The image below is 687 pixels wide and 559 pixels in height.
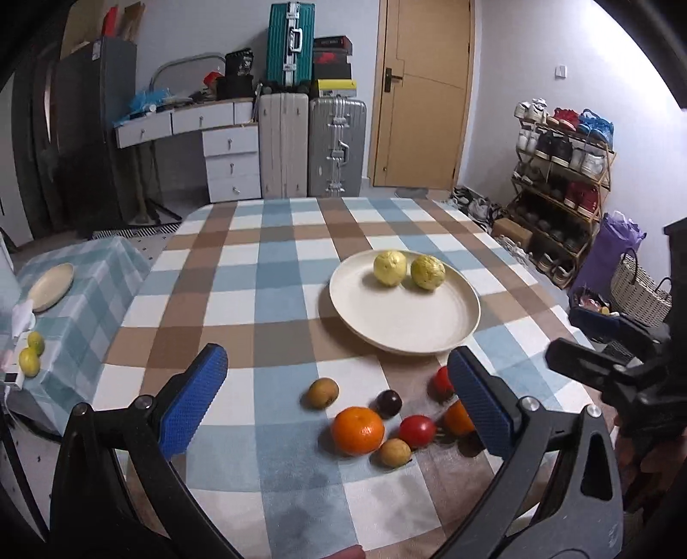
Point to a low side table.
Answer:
[86, 297]

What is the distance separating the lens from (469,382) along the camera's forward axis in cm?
8.2

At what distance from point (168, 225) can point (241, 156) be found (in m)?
0.676

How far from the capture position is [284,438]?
19.1cm

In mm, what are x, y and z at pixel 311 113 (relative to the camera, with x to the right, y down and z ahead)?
(-146, -943, 1388)

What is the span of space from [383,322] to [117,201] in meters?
1.978

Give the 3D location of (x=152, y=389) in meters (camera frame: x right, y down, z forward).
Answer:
(-0.192, 0.124, 0.206)

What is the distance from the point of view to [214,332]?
0.283m

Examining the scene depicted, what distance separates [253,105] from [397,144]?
51.36 inches

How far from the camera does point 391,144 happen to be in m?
2.098

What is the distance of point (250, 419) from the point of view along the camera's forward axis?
0.663 feet

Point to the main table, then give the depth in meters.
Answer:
(258,275), 0.377 meters

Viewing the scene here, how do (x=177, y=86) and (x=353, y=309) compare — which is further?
(x=177, y=86)

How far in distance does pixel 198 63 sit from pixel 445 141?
7.402 feet

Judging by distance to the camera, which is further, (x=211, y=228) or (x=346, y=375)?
(x=211, y=228)

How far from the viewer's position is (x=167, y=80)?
4.254ft

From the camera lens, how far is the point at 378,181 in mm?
2286

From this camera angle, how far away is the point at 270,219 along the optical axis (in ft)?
1.767

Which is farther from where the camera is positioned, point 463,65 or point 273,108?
point 463,65
